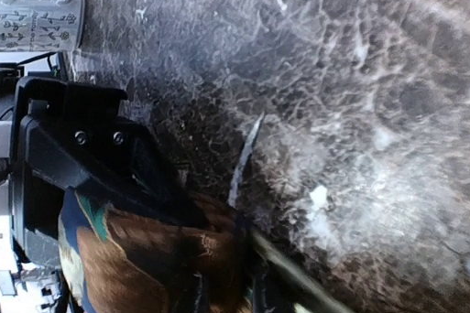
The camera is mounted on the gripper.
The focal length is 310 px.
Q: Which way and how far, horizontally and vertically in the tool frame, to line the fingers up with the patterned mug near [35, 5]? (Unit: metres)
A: left 0.22, then up 0.09
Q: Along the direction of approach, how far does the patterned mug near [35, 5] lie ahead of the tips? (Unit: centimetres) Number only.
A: 26
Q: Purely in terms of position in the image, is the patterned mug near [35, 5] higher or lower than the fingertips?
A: higher
